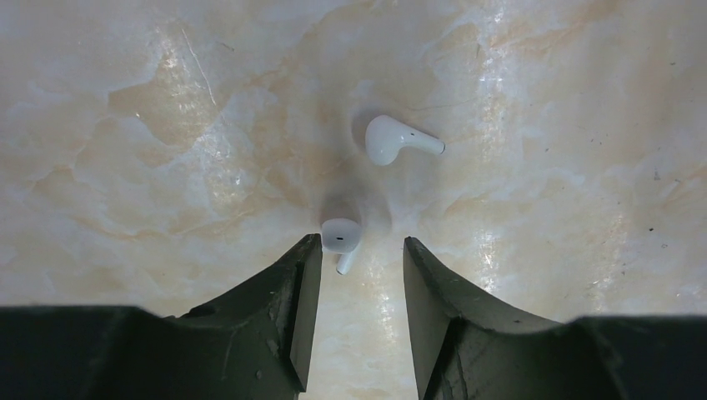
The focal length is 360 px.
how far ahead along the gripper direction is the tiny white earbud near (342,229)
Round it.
1 centimeter
